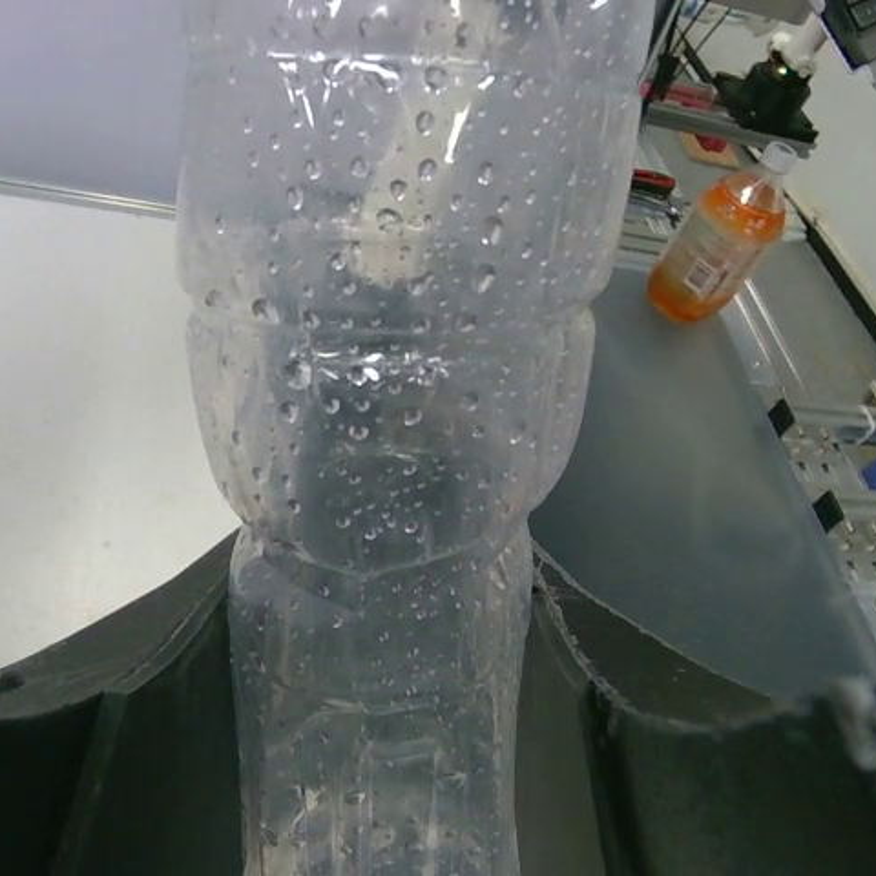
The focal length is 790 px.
Input: Suppose a toy car drives from the orange bottle at [734, 223] straight to the photo's left side. Does it have to cross the middle of the photo?
A: yes
B: no
Output: A
Input: Swinging the camera left or right: which one points it more away from the white cap at [776, 159]?
A: right
B: left
Output: B
